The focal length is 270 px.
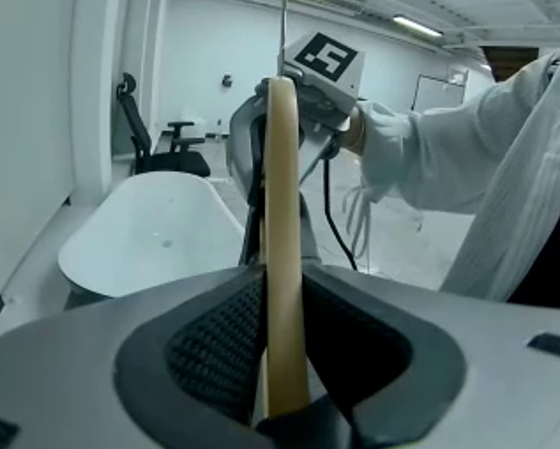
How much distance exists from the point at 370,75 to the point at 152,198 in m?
4.351

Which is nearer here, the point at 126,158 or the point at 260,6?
the point at 126,158

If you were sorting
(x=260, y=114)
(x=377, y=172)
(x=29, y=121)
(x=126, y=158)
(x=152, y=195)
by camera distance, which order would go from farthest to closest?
1. (x=126, y=158)
2. (x=152, y=195)
3. (x=29, y=121)
4. (x=377, y=172)
5. (x=260, y=114)

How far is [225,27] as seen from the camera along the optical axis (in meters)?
3.420

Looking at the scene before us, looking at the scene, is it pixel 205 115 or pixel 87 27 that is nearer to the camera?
pixel 87 27

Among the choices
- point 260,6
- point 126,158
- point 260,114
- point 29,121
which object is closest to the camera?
point 260,114

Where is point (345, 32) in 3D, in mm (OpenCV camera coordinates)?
(1165, -3189, 3660)

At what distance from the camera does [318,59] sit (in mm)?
228

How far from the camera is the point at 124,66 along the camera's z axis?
1737 millimetres

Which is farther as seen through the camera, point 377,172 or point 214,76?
point 214,76

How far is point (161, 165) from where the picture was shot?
6.372ft

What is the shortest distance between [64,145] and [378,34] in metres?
4.927

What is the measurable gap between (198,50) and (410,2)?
11.250 ft

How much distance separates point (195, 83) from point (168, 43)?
79.7 centimetres

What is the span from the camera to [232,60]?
3.755m

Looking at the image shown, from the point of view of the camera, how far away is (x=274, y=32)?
3.681 metres

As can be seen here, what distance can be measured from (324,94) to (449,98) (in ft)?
16.458

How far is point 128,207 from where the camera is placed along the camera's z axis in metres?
1.374

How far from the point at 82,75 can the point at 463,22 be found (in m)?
5.270

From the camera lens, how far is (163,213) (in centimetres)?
150.8

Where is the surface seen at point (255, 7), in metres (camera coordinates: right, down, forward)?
(-0.417, -3.473, 3.363)

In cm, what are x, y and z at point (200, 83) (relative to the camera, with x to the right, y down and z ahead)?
(-133.4, -223.4, 382.1)

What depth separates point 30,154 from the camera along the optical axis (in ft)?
2.648
